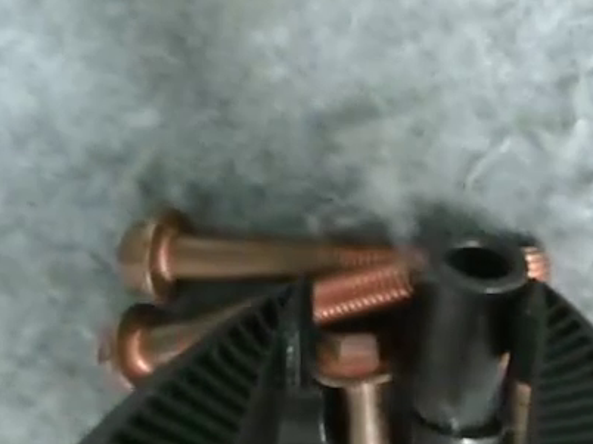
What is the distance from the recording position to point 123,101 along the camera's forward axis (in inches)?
6.14

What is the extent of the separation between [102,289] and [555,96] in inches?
4.40

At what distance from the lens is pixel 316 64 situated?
138 millimetres

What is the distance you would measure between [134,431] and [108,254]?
7.9cm

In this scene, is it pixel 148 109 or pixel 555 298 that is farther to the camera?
pixel 148 109

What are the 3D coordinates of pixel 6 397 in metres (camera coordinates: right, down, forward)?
(-0.073, 0.044, 0.181)

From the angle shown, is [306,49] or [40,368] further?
[40,368]

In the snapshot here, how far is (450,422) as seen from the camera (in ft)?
0.397

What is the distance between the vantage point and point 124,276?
0.495 ft

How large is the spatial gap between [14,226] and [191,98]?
58mm

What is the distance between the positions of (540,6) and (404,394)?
7.9 cm

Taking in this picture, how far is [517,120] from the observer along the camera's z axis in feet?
0.407

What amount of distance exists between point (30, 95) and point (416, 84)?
94mm

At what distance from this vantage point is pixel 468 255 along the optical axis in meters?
0.118

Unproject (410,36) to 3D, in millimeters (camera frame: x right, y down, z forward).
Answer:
(23, -37, 129)

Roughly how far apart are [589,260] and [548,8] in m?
0.048

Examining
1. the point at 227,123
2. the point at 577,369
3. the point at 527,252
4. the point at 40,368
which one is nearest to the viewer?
the point at 577,369

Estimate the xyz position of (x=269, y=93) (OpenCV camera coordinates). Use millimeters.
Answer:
(-6, -28, 143)

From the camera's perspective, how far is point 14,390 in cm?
17.9

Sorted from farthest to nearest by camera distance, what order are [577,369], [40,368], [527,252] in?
[40,368], [527,252], [577,369]

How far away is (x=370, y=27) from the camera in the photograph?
132mm

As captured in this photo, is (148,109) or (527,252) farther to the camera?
(148,109)

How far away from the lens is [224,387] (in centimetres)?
10.0
